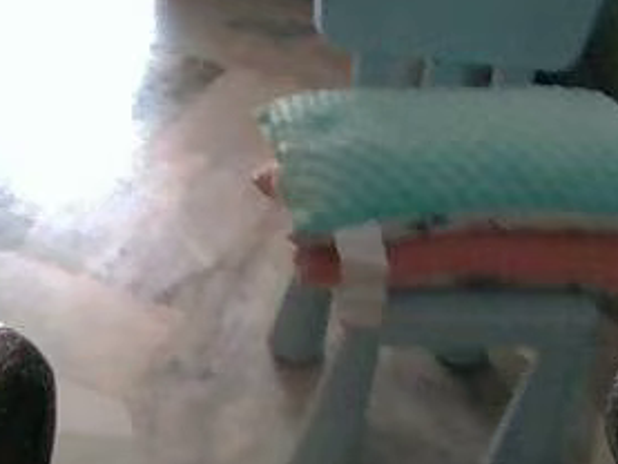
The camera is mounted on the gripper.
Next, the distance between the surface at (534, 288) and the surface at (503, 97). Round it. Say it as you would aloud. Twenty-two centimetres.
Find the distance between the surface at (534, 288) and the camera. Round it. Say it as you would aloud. One hundred four centimetres.
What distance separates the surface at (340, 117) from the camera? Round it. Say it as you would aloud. One hundred centimetres.
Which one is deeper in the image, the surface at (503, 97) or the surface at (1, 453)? The surface at (503, 97).
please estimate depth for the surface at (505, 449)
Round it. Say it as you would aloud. One hundred fifteen centimetres.
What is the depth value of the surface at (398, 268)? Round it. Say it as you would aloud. Ninety-six centimetres.
